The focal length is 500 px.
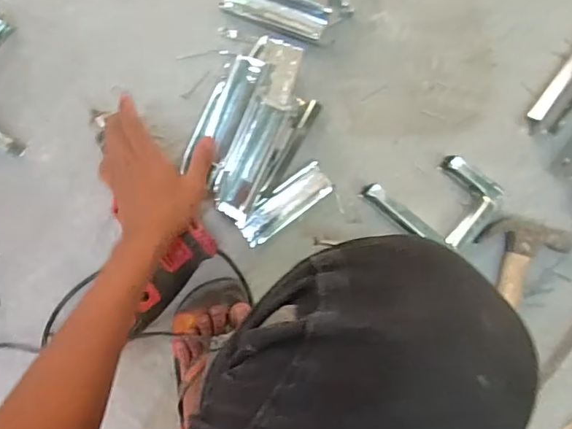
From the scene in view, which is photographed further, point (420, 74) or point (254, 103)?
point (420, 74)

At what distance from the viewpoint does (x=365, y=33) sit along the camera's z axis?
2.200 feet

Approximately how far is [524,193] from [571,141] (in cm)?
9.0

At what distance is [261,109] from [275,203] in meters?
0.119

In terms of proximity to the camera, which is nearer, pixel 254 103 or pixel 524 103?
pixel 254 103

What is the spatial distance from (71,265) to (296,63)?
1.327 ft

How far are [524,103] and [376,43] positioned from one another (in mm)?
217

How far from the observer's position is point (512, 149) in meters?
0.716

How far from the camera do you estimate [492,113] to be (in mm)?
704

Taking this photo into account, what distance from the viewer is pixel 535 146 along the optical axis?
0.712 metres

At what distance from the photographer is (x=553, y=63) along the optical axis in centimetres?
70.3

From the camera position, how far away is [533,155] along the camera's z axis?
71.6cm

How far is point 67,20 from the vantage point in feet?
2.066

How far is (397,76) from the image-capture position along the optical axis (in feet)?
2.227

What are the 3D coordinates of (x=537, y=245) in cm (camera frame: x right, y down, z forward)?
(33.5, 4.0, 70.2)

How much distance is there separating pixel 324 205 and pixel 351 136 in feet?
0.339

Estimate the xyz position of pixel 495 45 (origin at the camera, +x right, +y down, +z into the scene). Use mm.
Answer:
(287, -234, 706)

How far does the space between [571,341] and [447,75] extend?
0.399 meters

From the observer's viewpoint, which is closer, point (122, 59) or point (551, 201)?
point (122, 59)

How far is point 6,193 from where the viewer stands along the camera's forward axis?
0.640m

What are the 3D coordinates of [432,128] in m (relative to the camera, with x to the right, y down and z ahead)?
(0.198, -0.118, 0.697)
